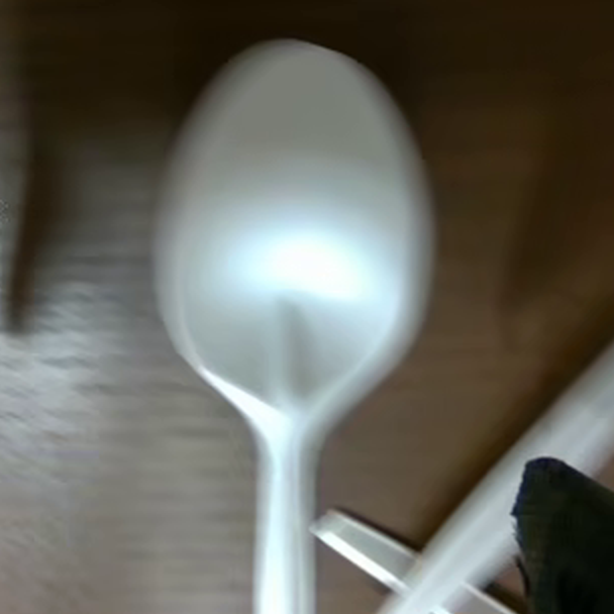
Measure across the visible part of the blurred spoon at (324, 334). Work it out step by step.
Actual size ≈ 4.2 cm
Edges: (170, 334), (415, 334)
Size in the image = 415 - 170 = 245 px
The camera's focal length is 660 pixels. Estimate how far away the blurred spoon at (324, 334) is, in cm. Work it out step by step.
Distance from the camera = focal length * actual size / size in the image = 660 * 4.2 / 245 = 11.3 cm
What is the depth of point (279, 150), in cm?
9.8
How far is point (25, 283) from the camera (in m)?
0.110
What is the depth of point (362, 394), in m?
0.120
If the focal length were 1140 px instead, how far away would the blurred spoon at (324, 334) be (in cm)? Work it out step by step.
Distance from the camera = focal length * actual size / size in the image = 1140 * 4.2 / 245 = 19.5 cm
